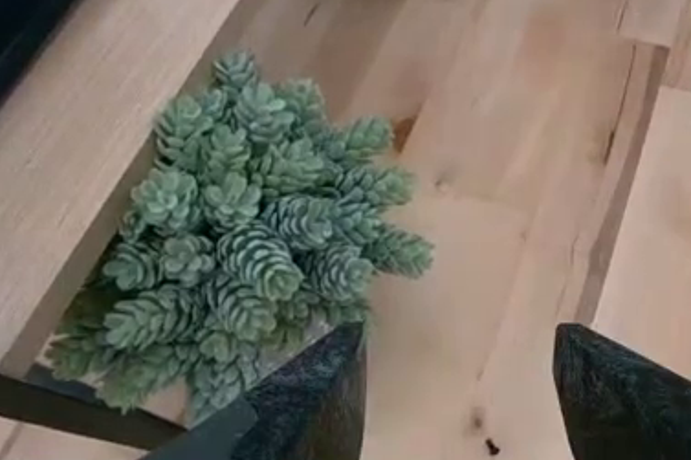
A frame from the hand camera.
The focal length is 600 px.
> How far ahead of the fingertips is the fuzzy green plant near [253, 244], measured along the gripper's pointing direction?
Around 8.3cm forward.
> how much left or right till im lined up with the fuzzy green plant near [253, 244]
Roughly 6.1cm left.
